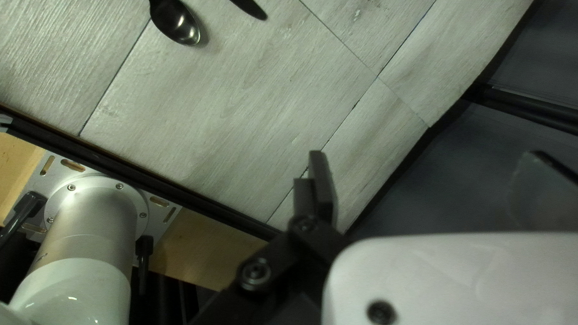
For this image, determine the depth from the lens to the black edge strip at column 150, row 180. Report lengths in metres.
0.454 m
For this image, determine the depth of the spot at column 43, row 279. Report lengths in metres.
0.288 m
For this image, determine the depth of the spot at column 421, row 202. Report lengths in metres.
0.638 m
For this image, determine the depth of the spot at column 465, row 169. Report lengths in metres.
0.609 m
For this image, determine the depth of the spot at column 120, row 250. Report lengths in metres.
0.334 m
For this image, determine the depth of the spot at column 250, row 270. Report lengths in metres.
0.096 m
